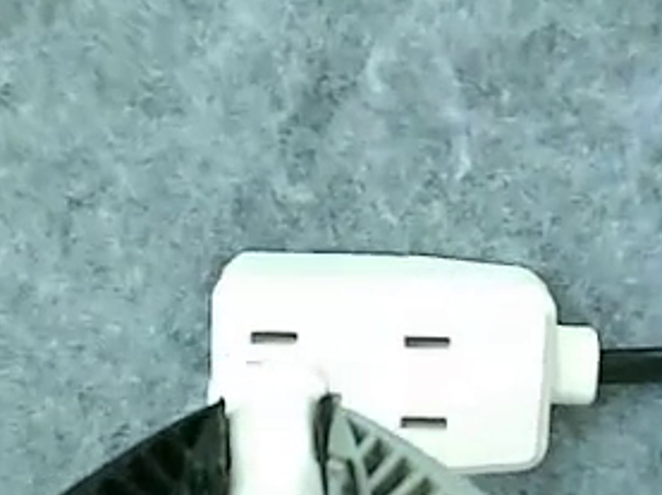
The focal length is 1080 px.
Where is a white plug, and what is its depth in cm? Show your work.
Position in the image: (455, 355)
Endpoints: (212, 340), (597, 380)
Size in pixels = √((597 − 212)² + (380 − 340)²) = 387 px
Physical size ≈ 5.8 cm
Distance from the camera = focal length × physical size ÷ size in pixels = 1080 × 5.8 ÷ 387 = 16.2 cm
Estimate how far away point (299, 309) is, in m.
0.152
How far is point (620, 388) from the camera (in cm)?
16.9
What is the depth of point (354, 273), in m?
0.155
